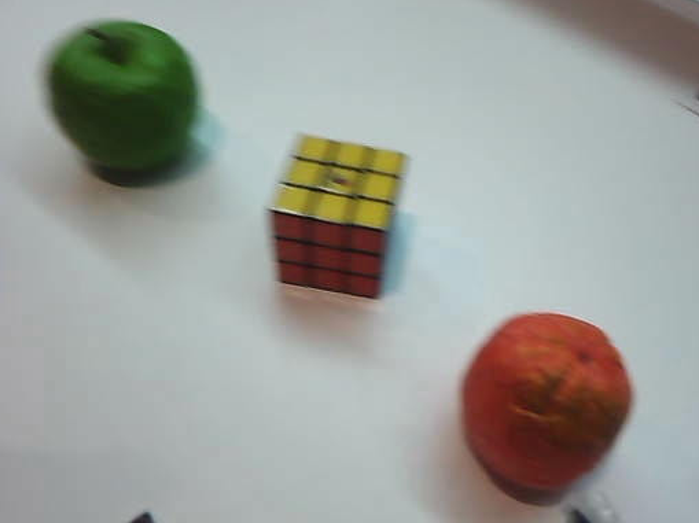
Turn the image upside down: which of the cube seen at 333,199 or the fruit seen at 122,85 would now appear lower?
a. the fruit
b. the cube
a. the fruit
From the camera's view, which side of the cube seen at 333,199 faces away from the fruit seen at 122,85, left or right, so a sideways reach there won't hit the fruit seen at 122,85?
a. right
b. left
a. right
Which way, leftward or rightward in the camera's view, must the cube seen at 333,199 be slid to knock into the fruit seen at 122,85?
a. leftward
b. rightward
a. leftward
